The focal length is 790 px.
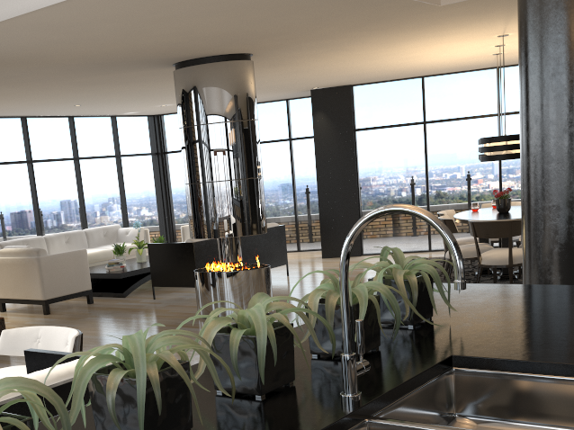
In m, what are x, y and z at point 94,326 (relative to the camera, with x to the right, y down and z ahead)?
(-2.18, 1.25, 8.77)

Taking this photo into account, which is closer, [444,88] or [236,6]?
[236,6]

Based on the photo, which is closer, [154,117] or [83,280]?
[83,280]

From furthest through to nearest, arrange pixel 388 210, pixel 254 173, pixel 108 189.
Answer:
pixel 108 189 → pixel 254 173 → pixel 388 210

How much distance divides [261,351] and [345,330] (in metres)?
0.19

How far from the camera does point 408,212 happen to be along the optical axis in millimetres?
1583

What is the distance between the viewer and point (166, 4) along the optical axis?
569 centimetres

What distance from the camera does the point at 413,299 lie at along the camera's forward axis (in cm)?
236

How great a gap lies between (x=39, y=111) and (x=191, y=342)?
11.4m

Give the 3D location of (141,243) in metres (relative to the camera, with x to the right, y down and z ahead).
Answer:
(-2.19, 0.42, 11.94)

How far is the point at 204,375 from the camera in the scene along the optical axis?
2017 millimetres

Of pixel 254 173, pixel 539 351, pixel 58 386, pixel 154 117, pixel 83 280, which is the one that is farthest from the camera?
pixel 154 117

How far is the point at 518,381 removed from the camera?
1.95 meters

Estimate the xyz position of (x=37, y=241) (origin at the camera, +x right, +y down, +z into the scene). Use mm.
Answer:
(-3943, 399, 12381)

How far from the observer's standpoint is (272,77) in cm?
1096

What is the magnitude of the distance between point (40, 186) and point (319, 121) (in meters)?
4.68

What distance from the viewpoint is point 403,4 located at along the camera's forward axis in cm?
670

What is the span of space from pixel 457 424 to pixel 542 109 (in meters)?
2.24

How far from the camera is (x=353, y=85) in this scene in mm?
13203

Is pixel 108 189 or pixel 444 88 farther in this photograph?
pixel 108 189

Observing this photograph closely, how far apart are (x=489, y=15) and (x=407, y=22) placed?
2.57 ft

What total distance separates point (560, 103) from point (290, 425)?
8.97 feet

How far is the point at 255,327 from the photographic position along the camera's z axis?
5.65ft
